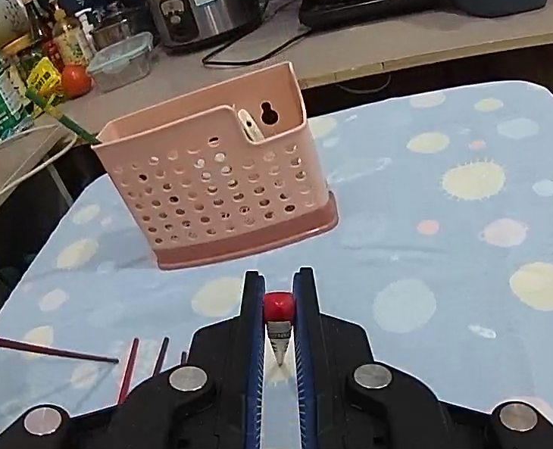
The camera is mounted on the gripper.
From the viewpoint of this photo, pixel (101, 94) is 36.7 inches away.
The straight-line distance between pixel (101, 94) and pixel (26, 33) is 19.6 inches.
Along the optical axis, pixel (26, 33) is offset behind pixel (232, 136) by 30.7 inches.
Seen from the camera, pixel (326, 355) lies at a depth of 3.6 inches.
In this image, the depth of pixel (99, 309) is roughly 17.2 inches.
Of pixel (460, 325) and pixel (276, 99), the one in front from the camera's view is pixel (460, 325).
